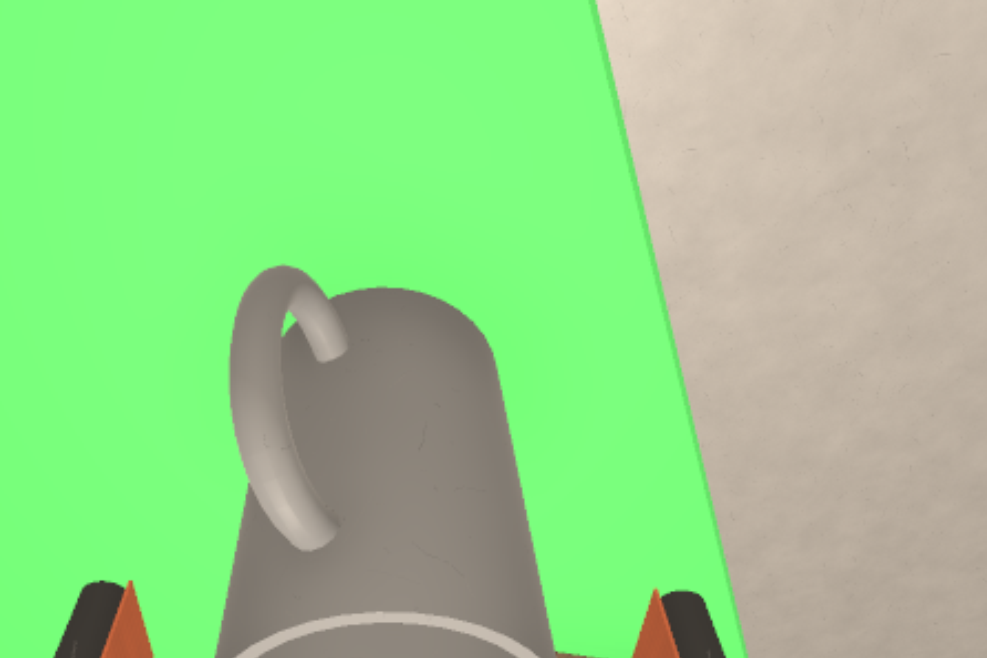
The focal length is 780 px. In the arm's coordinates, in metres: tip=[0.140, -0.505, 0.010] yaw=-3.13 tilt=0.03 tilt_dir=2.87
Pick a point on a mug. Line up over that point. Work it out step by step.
Mug: at (377, 554)
Where the gripper would land: (388, 314)
Offset right in the picture ≈ -0.003 m
Offset up in the picture ≈ 0.007 m (as if seen from straight overhead; perspective puts the point's pixel below the landing spot)
Picture right, in the arm's axes = (cos(yaw), sin(yaw)) = (cos(-3.13), sin(-3.13)) = (-1.000, -0.012)
Picture up, in the arm's axes = (-sin(yaw), cos(yaw)) = (0.012, -1.000)
Move = offset right × picture right + offset up × picture up = -0.003 × (-1.000, -0.012) + 0.007 × (0.012, -1.000) = (0.003, -0.007) m
Goal = tip + move = (0.140, -0.505) + (0.003, -0.007) = (0.143, -0.512) m
Distance to move = √(0.003² + (-0.007)²) = 0.008 m
Lined up before the move (within 0.02 m)? 0.008 < 0.02, so yes
